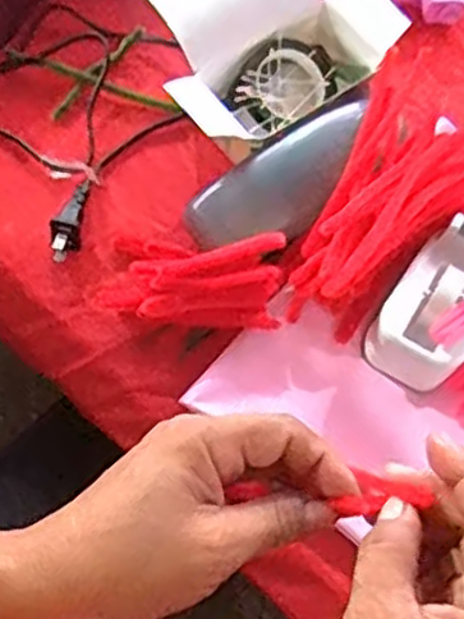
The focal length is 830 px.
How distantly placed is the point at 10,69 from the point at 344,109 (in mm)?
229

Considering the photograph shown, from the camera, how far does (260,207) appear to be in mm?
525

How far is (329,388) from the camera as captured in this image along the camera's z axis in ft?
1.625

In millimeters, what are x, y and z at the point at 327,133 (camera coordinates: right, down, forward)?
(59, -110, 537)

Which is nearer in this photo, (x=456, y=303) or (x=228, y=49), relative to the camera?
(x=456, y=303)

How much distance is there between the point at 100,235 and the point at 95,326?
6.4cm

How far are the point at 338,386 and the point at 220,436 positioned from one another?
0.648 ft

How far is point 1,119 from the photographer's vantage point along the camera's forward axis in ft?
1.846

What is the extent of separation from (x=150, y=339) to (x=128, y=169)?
0.401 feet

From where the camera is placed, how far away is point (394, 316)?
1.570ft

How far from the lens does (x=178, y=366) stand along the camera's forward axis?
511mm

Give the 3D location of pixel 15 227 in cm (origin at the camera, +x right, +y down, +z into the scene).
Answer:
(-14.1, -5.4, 53.6)

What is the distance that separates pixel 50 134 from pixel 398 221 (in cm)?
24.0

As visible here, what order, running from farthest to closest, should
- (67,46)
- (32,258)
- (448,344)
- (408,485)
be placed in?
(67,46) > (32,258) > (448,344) > (408,485)

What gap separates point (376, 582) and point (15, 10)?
1.527ft

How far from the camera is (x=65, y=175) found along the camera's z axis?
55.1cm

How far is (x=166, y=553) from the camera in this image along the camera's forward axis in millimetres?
288

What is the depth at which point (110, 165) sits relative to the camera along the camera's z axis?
0.555 m

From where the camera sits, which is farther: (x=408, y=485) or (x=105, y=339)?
(x=105, y=339)

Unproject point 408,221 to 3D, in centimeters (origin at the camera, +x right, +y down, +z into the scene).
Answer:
(10.1, -5.0, 49.2)

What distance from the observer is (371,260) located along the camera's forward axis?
484 millimetres

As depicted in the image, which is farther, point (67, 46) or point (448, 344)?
point (67, 46)

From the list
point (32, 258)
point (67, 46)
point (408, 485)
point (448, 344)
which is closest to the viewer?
point (408, 485)
